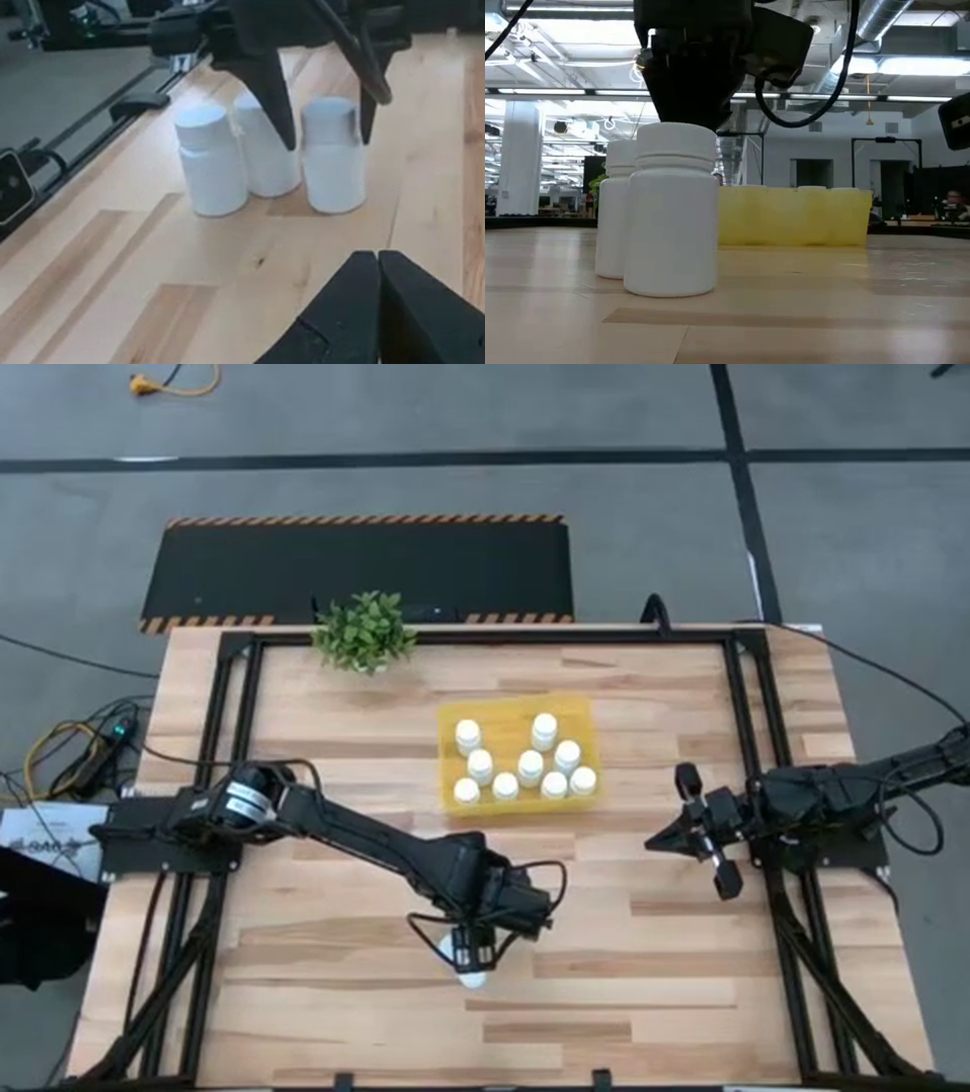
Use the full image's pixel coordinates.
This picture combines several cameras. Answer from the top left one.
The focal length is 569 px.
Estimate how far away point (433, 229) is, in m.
0.36
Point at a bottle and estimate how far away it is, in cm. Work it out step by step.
Position in the image: (333, 157)
Edges: (333, 97), (333, 212)
Size in the image = 212 - 97 = 115 px
True size ≈ 7.7 cm
Distance = focal length · true size / size in the image = 569 · 7.7 / 115 = 38.1 cm
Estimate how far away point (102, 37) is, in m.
0.81
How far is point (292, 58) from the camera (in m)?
0.68
